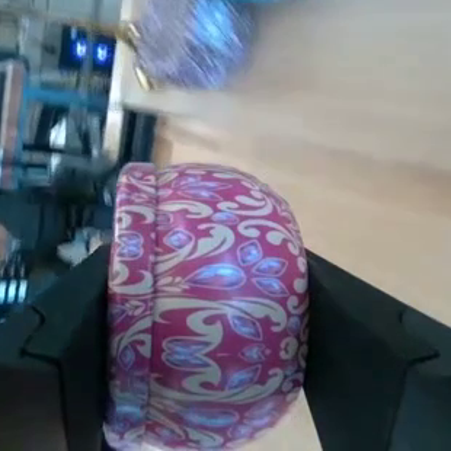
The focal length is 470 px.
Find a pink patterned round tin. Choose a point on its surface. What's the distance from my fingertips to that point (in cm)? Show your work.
Where the fingertips would meet: pixel (207, 267), depth ≈ 10.9 cm
Pink patterned round tin: pixel (207, 306), depth ≈ 8.1 cm
Ahead = object depth − fingertip depth = 8.1 − 10.9 = -2.8 cm
Right of the fingertips ≈ -0.3 cm
Down from the fingertips ≈ 0.2 cm
Distance = √(ahead² + right² + down²) = √((-2.8)² + (-0.3)² + 0.2²) = 2.8 cm
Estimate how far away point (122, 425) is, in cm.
8.6
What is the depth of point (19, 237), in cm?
60.8
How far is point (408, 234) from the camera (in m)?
0.31
